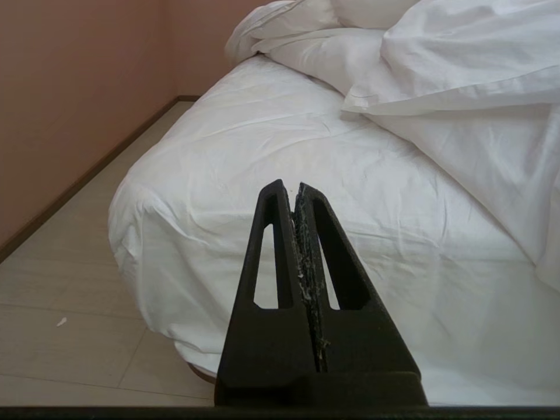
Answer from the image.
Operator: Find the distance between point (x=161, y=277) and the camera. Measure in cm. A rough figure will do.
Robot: 49
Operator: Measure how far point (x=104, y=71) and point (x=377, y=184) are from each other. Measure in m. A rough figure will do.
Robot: 1.65
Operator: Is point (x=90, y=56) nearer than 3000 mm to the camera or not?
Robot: Yes
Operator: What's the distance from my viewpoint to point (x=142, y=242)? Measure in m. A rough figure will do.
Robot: 0.47
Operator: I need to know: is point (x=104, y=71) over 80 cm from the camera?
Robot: Yes
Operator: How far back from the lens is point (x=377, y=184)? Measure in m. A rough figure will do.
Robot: 0.45
